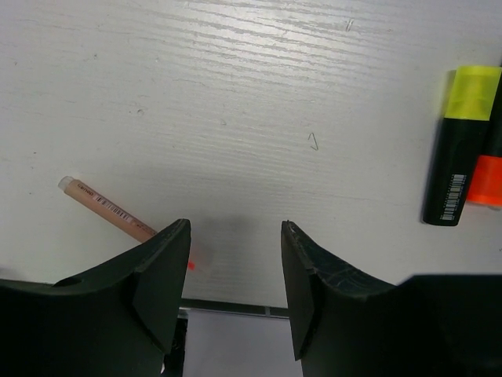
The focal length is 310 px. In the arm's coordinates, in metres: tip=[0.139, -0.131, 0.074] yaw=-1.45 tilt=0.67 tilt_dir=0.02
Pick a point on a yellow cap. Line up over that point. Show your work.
Yellow cap: at (473, 92)
Where the gripper would land: (230, 194)
Offset right in the picture ≈ 0.150 m
Offset up in the picture ≈ 0.068 m
Picture right, in the arm's axes = (cos(yaw), sin(yaw)) = (cos(-1.45), sin(-1.45)) = (0.121, -0.993)
Picture up, in the arm's axes = (-sin(yaw), cos(yaw)) = (0.993, 0.121)
Move = offset right × picture right + offset up × picture up = 0.150 × (0.121, -0.993) + 0.068 × (0.993, 0.121) = (0.086, -0.141) m
Goal = tip + move = (0.139, -0.131) + (0.086, -0.141) = (0.225, -0.272) m
Distance to move = √(0.086² + (-0.141)²) = 0.165 m
Lined up before moving (within 0.02 m)? 0.165 ≥ 0.02, so no
